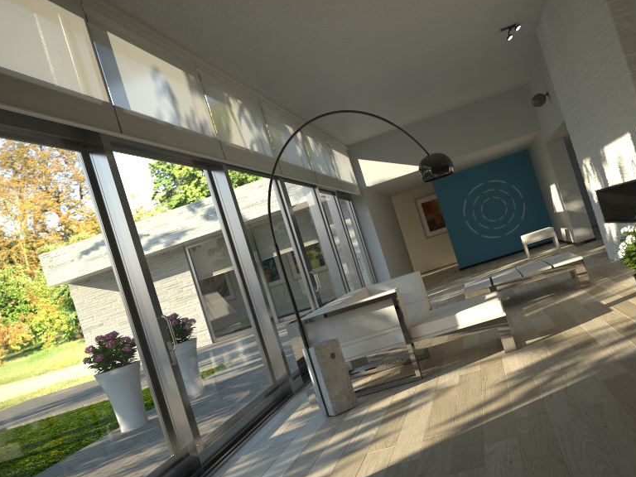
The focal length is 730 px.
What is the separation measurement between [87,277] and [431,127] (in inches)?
403

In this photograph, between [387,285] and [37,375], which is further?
[387,285]

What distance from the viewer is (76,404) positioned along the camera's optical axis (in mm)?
3660

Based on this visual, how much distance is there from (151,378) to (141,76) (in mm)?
2074

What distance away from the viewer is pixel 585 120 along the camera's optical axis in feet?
25.9

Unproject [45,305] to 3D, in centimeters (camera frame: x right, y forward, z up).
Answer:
(-133, 368, -33)

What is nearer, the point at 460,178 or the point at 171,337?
the point at 171,337

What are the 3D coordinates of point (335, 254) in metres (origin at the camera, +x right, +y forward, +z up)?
(0.24, 9.96, -0.22)

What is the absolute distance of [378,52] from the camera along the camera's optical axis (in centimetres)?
809

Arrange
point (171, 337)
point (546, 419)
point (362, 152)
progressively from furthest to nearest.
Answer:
1. point (362, 152)
2. point (171, 337)
3. point (546, 419)

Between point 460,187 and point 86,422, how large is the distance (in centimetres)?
1399

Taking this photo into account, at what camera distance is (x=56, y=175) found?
4.16m

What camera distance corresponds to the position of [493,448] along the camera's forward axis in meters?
3.07

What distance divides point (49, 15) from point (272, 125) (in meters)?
4.47

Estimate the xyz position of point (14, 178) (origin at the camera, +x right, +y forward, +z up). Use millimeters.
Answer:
(-1519, 3768, 300)

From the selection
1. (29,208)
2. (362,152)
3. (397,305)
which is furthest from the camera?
(362,152)

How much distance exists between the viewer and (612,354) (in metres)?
4.05

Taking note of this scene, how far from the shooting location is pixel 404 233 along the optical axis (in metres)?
20.9

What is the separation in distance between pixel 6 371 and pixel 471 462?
2.03 meters

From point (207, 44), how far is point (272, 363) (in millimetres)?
2751

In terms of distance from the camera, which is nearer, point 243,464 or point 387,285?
point 243,464

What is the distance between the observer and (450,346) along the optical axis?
244 inches

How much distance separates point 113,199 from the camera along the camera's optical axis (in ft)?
14.8
